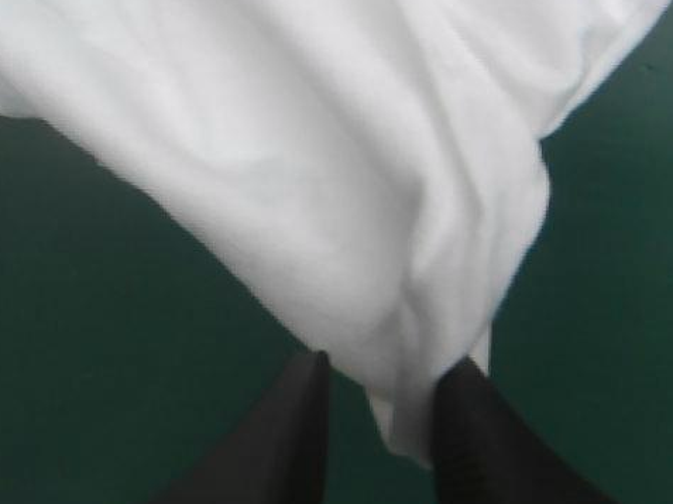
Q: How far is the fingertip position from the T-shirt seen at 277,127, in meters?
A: 0.064 m.
